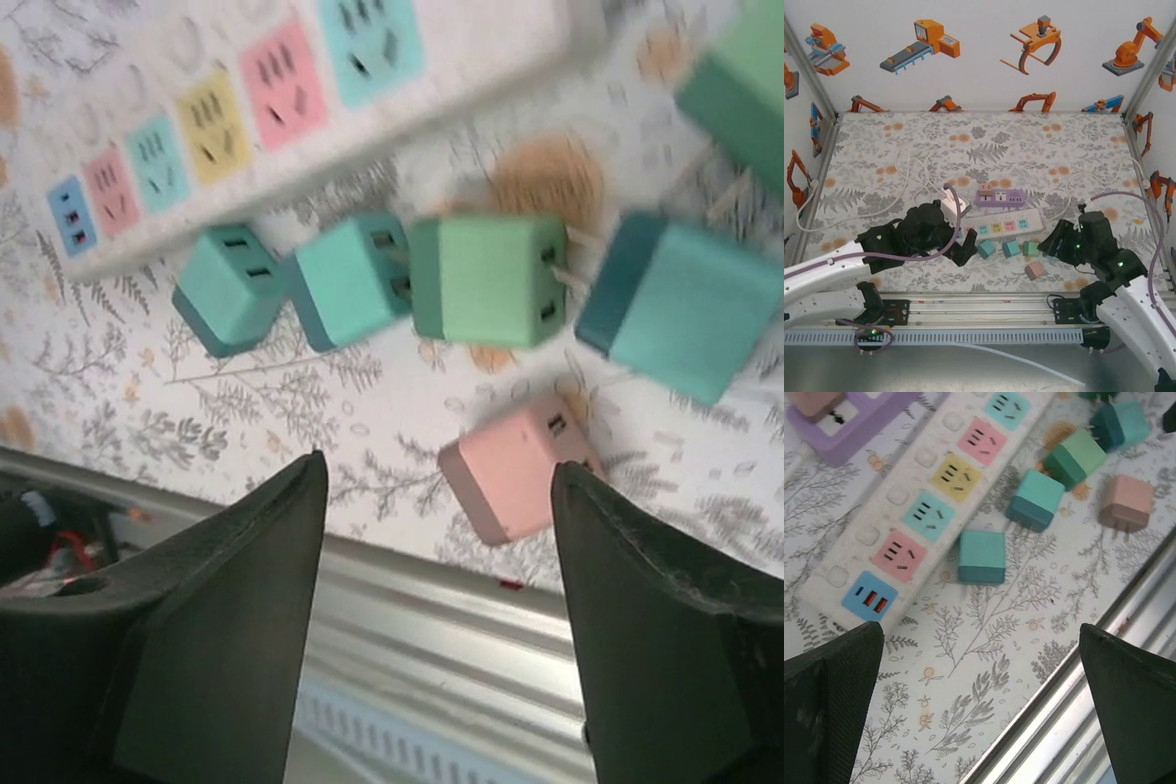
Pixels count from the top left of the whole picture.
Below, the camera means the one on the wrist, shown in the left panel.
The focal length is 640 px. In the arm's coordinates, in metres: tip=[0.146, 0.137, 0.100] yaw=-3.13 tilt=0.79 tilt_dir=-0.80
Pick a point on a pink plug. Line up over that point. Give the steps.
Pink plug: pixel (515, 466)
Spot straight below the gripper: (590, 379)
Gap right in the image ≈ -0.013 m
Gap up in the image ≈ -0.026 m
Image right, in the arm's axes = (cos(yaw), sin(yaw)) = (cos(-3.13), sin(-3.13)) = (-1.000, -0.012)
Image up, in the arm's axes = (-sin(yaw), cos(yaw)) = (0.012, -1.000)
Move = gap right · image right + gap up · image up = -0.013 · (-1.000, -0.012) + (-0.026) · (0.012, -1.000) = (0.013, 0.026) m
Goal = tip + move = (0.146, 0.137) + (0.013, 0.026) = (0.159, 0.163) m
Distance to move = √(0.013² + 0.026²) = 0.029 m
Lined up before the move (within 0.02 m)? 0.029 ≥ 0.02, so no
